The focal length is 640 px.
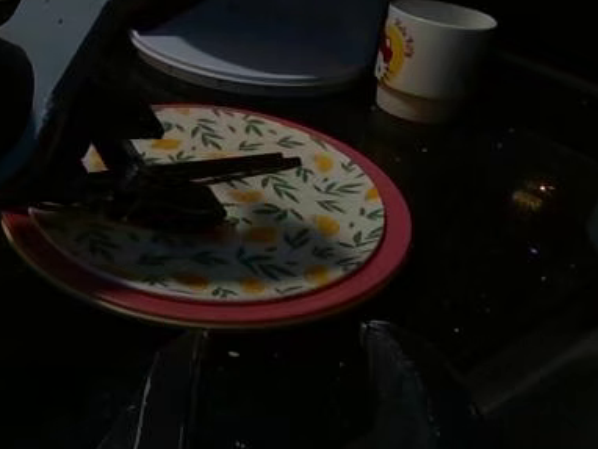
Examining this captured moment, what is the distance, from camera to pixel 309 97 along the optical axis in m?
0.54

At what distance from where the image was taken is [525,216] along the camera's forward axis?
42.7cm

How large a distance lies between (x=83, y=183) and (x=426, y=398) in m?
0.22

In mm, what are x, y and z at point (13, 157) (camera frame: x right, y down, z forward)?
(-110, -26, 233)

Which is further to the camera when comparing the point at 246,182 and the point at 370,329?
the point at 246,182

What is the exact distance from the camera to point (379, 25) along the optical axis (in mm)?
577

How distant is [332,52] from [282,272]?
312 millimetres

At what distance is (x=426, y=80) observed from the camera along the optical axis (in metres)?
0.51

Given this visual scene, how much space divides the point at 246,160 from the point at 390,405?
11.60 inches

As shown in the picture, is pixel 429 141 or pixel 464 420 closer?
pixel 464 420

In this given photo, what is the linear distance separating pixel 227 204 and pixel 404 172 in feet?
0.53

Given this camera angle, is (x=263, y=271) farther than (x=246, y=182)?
No

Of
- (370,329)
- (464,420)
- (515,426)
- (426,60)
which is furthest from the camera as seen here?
(426,60)

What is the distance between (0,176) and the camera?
236 mm

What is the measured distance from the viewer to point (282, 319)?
0.863ft

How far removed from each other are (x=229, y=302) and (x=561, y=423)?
0.21 metres

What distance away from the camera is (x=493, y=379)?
0.32m

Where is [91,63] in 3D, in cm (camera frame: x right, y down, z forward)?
(-7.6, -6.0, 22.8)

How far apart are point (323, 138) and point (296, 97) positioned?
0.13 metres

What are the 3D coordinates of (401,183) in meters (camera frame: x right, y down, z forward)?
(0.068, -0.028, 0.437)

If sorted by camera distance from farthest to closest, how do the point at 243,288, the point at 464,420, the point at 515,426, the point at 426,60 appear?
the point at 426,60 > the point at 515,426 > the point at 243,288 > the point at 464,420

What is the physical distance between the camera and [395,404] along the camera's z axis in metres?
0.09

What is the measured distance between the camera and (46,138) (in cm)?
23.2
